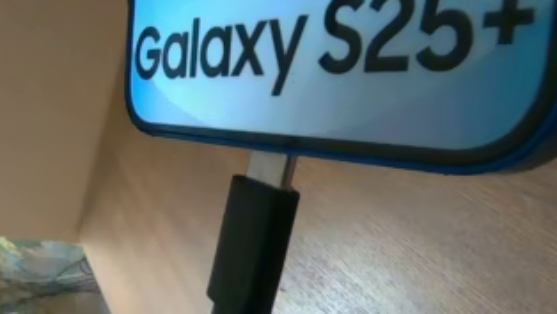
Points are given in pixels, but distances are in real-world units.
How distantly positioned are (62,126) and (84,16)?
0.157 meters

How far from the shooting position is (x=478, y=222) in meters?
0.313

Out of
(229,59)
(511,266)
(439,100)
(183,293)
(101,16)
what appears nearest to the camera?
(439,100)

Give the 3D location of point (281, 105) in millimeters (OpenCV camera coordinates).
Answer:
(0, -6, 75)

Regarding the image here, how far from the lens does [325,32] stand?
0.228 feet

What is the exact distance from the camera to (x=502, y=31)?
5.5 centimetres

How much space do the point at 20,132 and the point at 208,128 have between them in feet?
2.525

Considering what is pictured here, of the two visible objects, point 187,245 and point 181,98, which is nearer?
point 181,98

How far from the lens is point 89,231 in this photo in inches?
32.23

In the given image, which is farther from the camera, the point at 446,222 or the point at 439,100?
the point at 446,222

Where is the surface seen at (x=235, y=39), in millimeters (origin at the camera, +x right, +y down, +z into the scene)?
(-6, -16, 81)

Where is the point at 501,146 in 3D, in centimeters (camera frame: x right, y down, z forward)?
(2.0, -0.1, 5.5)

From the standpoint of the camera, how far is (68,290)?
261.0 cm

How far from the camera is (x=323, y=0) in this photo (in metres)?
0.070

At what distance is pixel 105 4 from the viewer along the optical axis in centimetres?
76.6

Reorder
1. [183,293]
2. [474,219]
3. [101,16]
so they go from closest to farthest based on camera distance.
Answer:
[474,219] < [183,293] < [101,16]

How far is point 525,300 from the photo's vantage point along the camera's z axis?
285 millimetres

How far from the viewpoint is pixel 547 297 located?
0.278m

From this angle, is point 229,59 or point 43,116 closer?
point 229,59

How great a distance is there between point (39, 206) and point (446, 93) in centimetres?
85.5

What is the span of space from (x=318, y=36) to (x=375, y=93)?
0.036ft

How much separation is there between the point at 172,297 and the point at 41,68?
1.253 feet

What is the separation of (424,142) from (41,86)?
785mm
